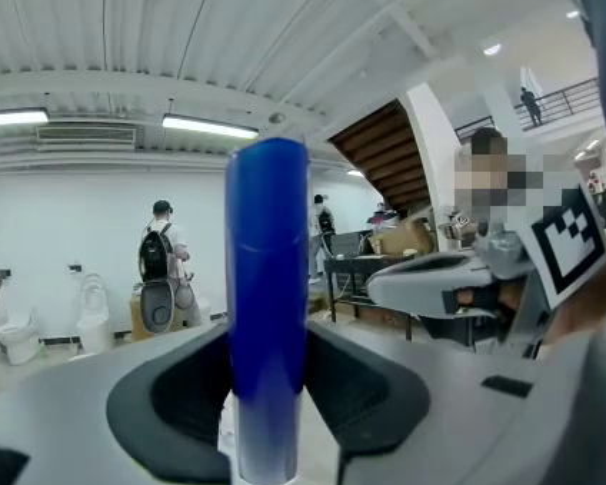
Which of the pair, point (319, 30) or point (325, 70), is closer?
point (319, 30)

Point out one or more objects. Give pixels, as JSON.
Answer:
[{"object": "blue bottle", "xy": [266, 308]}]

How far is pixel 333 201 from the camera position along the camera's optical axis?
5.241 m

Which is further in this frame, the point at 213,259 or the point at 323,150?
the point at 323,150

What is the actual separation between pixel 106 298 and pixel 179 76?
278.5 cm

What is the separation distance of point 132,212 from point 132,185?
0.422 meters

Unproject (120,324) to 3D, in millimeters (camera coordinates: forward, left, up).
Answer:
(2261, 2446, -1199)

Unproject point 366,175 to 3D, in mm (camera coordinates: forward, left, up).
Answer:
(3880, -1202, 1228)

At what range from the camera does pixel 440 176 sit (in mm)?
2311

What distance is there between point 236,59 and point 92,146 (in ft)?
6.809

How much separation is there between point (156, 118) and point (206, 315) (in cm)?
263.7

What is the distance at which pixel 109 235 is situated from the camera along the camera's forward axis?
7.424 ft

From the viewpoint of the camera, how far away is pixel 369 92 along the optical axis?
2194mm

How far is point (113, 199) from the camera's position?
90.91 inches

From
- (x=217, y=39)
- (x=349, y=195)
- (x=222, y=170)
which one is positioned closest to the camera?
(x=217, y=39)

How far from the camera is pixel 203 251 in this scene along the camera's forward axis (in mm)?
3175

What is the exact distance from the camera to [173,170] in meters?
2.902

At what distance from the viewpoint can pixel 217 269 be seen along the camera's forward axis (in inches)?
130.12
